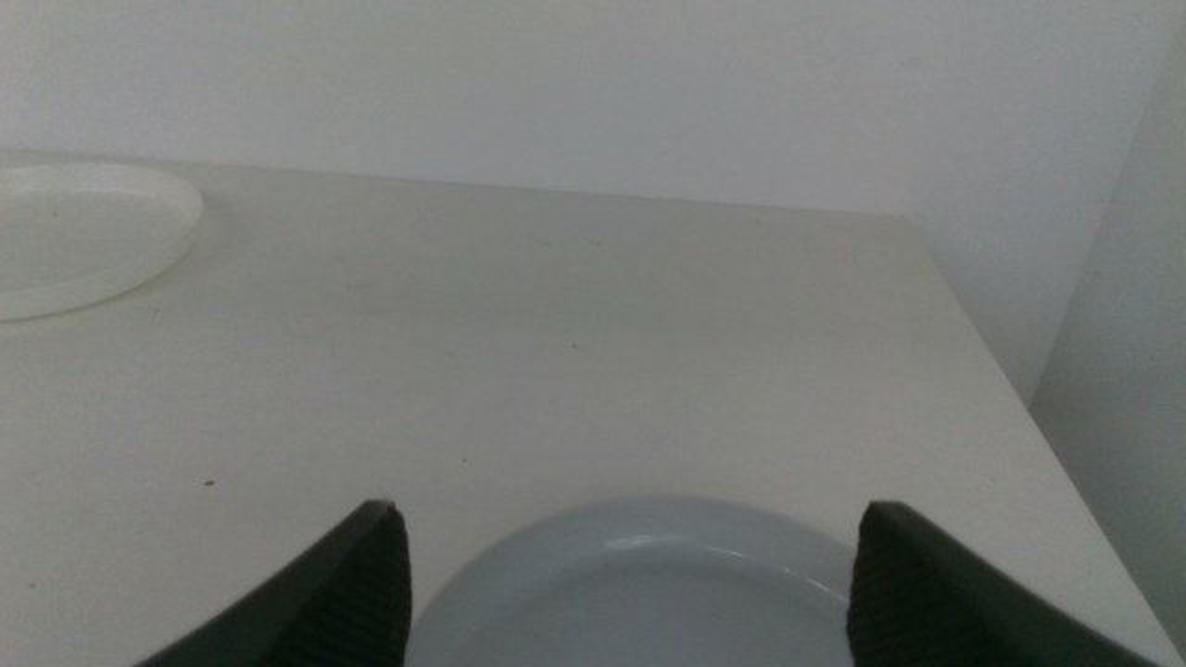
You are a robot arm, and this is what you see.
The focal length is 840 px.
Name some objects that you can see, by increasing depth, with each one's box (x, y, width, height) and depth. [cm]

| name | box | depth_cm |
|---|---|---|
| white plate | [406, 498, 448, 169] | 30.3 |
| white plate | [0, 163, 202, 158] | 53.3 |

